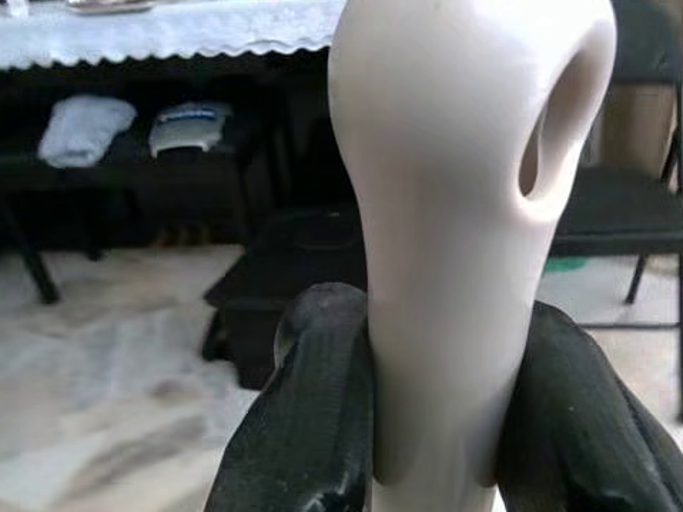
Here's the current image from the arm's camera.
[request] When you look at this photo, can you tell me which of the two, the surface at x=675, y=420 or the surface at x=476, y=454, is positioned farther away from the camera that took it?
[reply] The surface at x=675, y=420
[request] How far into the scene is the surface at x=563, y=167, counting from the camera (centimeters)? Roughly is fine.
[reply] Around 6 cm
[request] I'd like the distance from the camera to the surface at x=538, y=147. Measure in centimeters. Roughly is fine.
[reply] Around 6 cm
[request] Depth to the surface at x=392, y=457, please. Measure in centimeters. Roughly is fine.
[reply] Around 8 cm
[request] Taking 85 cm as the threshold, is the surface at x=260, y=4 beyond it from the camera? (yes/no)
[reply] Yes
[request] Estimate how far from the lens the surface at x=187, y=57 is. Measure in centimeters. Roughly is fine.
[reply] Around 135 cm
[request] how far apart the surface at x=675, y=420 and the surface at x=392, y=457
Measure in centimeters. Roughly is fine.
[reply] Around 120 cm
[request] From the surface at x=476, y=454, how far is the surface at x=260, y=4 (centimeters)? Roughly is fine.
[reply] Around 135 cm
